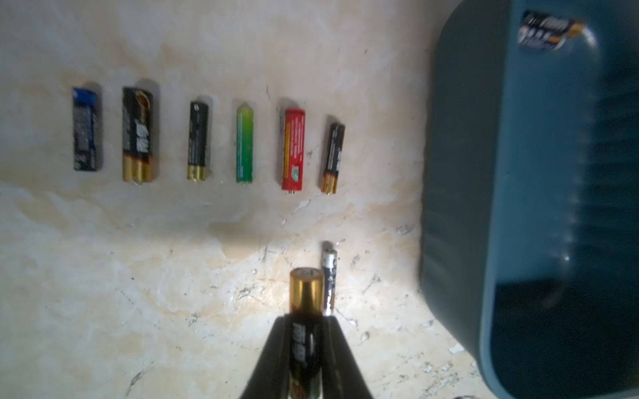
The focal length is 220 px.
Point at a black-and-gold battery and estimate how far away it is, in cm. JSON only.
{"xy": [307, 277], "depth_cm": 8.2}
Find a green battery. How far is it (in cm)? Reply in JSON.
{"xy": [245, 112], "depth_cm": 13.3}
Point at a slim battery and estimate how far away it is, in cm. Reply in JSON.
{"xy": [85, 98], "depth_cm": 12.1}
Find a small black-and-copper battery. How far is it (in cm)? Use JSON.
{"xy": [196, 169], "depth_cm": 13.2}
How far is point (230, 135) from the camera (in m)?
0.142
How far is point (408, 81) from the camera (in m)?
0.156
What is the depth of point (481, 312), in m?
0.106
